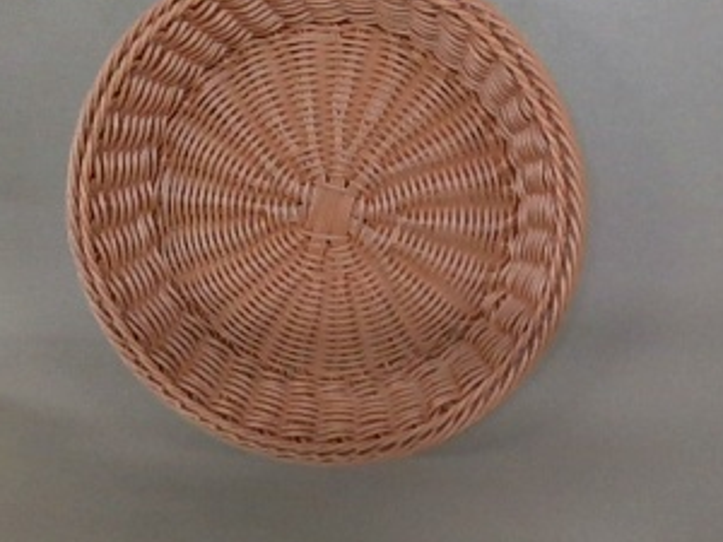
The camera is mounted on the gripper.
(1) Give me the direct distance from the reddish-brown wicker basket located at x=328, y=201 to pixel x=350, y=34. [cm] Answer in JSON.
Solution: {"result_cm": 9.9}
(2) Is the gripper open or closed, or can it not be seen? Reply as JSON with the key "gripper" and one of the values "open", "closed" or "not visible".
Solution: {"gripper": "not visible"}
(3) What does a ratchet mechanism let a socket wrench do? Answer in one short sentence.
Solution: It lets the wrench turn a fastener in one direction while the handle swings back freely in the other.
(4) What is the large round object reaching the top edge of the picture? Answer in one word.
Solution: Basket
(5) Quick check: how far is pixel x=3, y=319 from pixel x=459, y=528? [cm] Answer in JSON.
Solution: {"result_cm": 32.8}
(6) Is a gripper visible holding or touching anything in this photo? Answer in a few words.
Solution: No gripper is visible
